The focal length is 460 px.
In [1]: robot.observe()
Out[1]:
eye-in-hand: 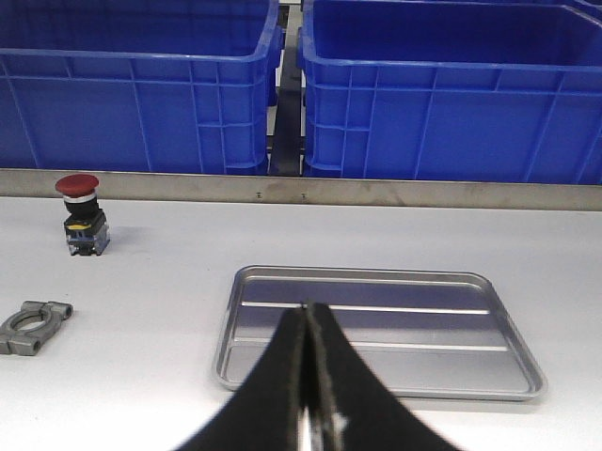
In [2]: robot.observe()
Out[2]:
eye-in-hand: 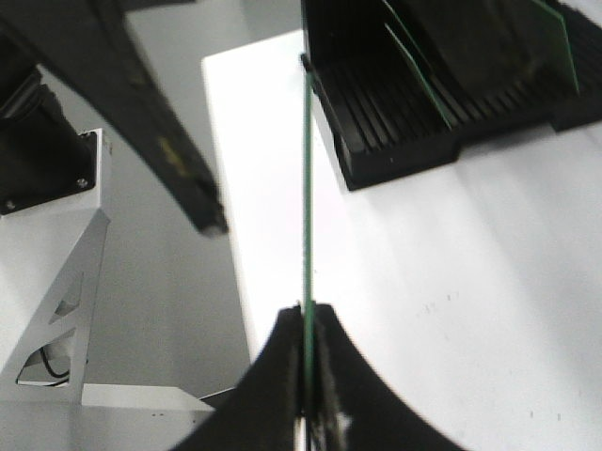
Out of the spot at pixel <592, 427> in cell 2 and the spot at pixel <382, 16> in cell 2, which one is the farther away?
spot at pixel <382, 16> in cell 2
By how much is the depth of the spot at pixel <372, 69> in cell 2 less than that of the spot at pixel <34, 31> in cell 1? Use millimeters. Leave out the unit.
318
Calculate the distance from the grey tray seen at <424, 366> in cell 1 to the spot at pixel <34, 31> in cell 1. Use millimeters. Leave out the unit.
787
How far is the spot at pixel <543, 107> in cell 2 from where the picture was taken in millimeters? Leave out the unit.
372
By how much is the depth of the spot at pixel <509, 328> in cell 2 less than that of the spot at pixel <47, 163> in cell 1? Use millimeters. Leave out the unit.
280
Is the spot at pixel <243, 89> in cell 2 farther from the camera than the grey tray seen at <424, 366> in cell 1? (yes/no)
yes
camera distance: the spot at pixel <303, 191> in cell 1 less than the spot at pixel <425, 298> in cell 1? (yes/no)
no
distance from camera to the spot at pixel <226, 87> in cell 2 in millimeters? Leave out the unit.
505
